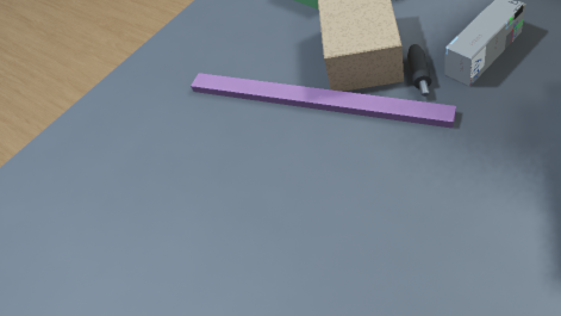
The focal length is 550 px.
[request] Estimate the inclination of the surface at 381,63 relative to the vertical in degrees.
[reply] 0°
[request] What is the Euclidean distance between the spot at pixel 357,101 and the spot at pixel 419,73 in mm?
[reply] 45 mm
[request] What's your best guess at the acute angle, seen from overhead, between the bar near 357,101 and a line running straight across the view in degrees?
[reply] 21°
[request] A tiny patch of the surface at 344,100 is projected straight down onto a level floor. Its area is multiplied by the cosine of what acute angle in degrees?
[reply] 2°
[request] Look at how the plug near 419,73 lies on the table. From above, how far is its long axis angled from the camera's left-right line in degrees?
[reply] 90°
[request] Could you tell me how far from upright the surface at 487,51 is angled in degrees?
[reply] 1°
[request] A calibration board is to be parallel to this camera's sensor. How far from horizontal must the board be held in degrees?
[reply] 39°
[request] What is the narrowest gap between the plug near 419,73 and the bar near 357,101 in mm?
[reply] 6 mm
